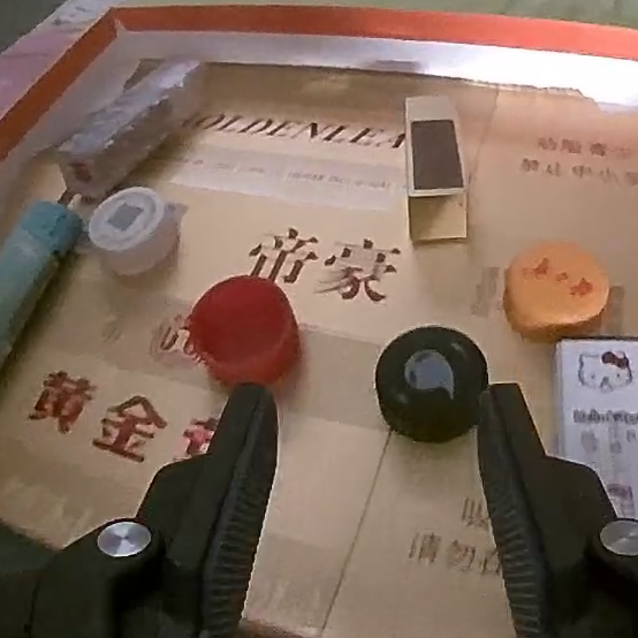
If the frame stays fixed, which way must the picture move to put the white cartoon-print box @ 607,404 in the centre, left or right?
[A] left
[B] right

[A] left

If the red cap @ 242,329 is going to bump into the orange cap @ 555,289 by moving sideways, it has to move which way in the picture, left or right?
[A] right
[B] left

[A] right

